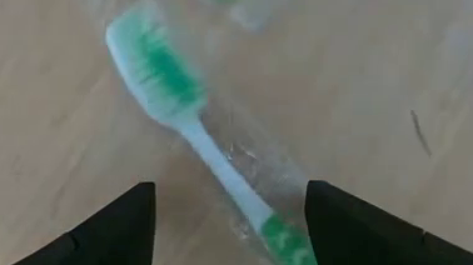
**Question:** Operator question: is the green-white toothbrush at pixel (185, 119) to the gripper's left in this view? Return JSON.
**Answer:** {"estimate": true}

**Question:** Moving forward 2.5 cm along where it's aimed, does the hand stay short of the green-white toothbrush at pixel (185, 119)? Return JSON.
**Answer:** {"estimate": false}

